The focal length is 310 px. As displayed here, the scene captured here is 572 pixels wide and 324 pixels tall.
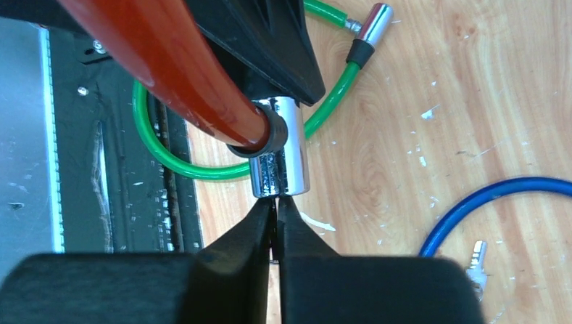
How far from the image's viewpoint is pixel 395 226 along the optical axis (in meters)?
0.27

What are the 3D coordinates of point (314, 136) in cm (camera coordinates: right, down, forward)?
(2.7, -2.3, 28.8)

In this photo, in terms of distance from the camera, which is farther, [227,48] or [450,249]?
[450,249]

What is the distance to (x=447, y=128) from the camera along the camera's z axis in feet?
0.88

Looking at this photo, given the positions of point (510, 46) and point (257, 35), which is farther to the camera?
point (510, 46)

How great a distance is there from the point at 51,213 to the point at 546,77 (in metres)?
0.49

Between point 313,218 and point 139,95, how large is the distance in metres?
0.21

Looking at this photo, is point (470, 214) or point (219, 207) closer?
point (470, 214)

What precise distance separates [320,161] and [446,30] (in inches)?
6.47

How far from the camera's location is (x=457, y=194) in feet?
0.86

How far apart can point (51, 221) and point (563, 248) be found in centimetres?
47.0

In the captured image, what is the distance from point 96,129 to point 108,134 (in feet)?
0.05

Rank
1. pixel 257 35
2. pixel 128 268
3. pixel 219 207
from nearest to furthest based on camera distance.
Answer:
pixel 128 268
pixel 257 35
pixel 219 207

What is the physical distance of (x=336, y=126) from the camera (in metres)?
0.28

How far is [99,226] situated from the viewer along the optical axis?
0.31 metres

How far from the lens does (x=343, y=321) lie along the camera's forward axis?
3.0cm

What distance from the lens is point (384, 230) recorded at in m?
0.27

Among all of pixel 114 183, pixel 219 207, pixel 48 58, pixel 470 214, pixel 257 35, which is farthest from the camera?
pixel 48 58

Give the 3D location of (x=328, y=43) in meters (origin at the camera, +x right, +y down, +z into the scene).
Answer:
(0.041, -0.113, 0.295)

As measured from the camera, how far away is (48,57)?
34.6 centimetres

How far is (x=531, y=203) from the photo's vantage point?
0.821 feet

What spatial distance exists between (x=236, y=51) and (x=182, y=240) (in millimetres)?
252

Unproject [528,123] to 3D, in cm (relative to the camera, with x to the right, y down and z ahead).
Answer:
(20.4, -3.3, 25.7)
